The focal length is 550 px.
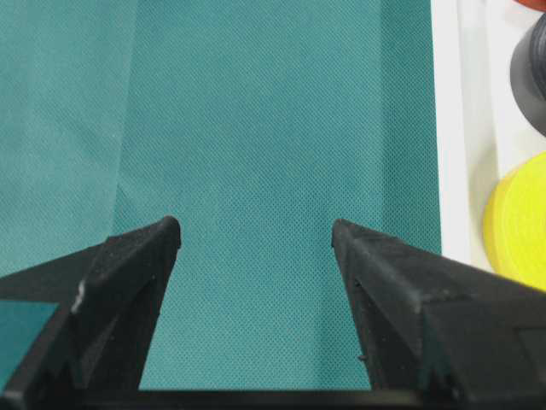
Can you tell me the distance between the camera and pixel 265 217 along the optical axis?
9.73 inches

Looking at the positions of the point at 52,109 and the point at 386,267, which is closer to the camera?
the point at 386,267

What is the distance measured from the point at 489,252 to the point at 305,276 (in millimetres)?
81

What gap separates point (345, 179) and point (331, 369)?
0.08 metres

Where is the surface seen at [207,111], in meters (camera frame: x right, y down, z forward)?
(-0.029, -0.047, 0.256)

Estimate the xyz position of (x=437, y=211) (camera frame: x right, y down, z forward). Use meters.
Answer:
(0.076, -0.001, 0.250)

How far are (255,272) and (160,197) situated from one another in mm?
54

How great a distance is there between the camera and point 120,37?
0.26 meters

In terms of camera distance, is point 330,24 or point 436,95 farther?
point 330,24

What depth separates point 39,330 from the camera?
0.259 ft

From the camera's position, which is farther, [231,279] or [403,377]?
[231,279]

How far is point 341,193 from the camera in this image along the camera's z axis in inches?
9.86

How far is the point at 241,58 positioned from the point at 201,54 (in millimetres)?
19

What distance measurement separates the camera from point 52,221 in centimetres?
24.3

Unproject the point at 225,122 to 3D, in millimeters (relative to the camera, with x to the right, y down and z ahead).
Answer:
(-20, -42, 255)

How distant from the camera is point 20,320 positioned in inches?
3.19

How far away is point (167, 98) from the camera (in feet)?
0.84

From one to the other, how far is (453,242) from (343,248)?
80 mm

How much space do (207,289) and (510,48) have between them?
183mm

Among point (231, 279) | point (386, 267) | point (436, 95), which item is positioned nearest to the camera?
point (386, 267)

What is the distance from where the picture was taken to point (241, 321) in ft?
0.78

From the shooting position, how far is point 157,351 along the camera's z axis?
234mm

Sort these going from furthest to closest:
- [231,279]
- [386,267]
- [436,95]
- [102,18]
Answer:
[102,18] → [231,279] → [436,95] → [386,267]
